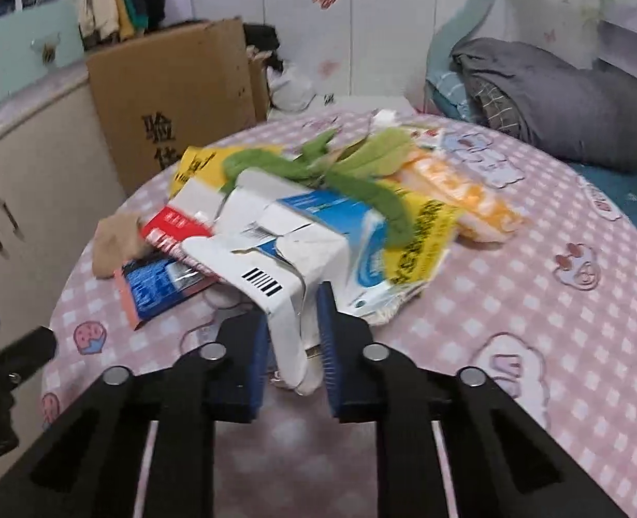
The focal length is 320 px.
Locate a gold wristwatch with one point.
Not in the image.
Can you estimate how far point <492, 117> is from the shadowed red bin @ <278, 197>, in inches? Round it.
Not visible.
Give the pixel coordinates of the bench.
Bench not found.
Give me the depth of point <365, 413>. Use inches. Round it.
3 in.
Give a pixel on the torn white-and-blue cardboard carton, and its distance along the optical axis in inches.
<292, 250>, 5 in
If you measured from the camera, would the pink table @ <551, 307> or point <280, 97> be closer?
The pink table @ <551, 307>.
